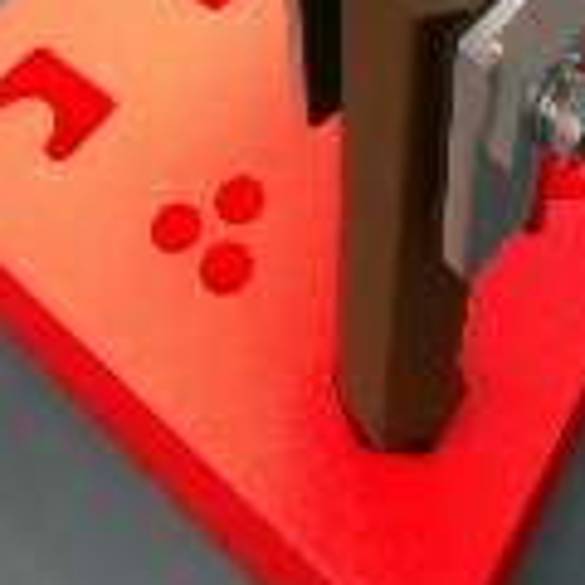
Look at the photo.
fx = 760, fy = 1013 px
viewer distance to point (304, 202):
23.6 centimeters
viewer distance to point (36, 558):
24.5 centimeters
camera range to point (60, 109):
27.3 centimeters
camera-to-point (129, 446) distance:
25.0 centimeters
